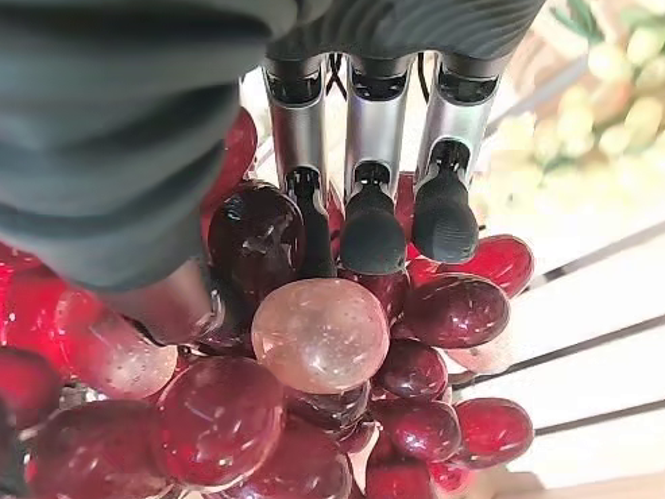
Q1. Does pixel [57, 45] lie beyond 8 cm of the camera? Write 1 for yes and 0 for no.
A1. 0

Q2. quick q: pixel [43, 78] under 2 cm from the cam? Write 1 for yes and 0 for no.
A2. 0

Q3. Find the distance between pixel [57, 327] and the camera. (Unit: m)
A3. roughly 0.082 m

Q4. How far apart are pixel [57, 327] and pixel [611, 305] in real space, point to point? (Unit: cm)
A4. roughly 44.8 cm

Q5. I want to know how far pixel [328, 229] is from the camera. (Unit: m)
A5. roughly 0.126 m

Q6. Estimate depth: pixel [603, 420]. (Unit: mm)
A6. roughly 423 mm

